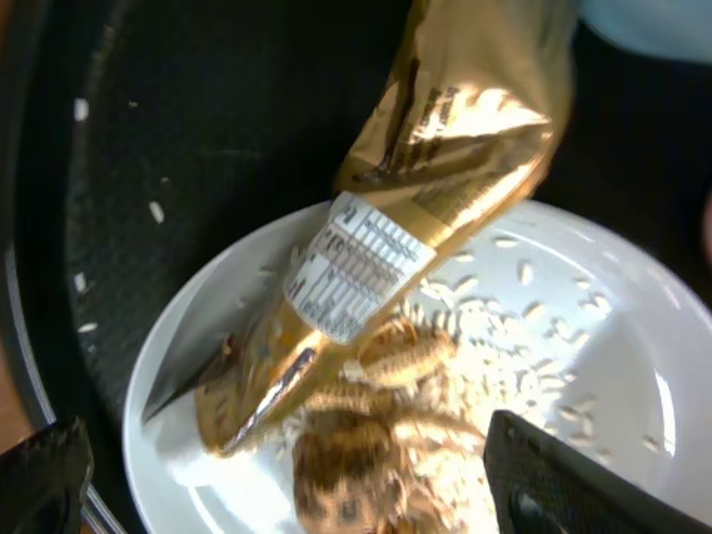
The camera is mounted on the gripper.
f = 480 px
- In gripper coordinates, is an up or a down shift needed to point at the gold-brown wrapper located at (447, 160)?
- For pointing at the gold-brown wrapper located at (447, 160), the required vertical shift in the end effector's frame is up.
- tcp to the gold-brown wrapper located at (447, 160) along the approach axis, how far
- To be level with the gold-brown wrapper located at (447, 160), the gripper must still advance 1.3 inches.
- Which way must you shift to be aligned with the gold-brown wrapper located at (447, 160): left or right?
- Relative to my fingers, the gold-brown wrapper located at (447, 160) is on my right.
